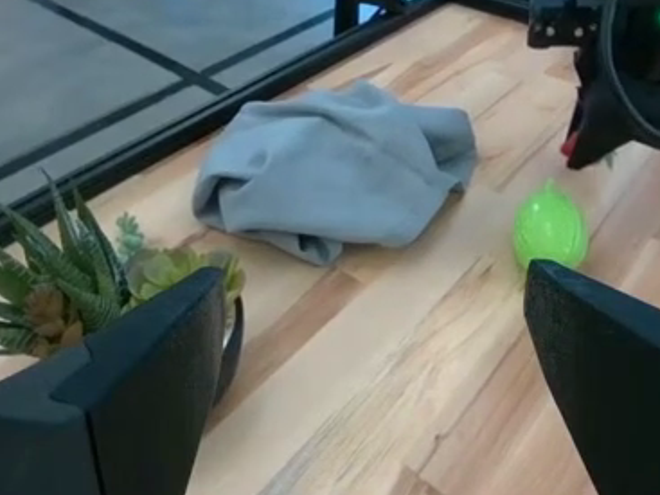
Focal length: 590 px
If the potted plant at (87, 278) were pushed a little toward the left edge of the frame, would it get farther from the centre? yes
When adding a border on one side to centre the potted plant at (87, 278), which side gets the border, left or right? left
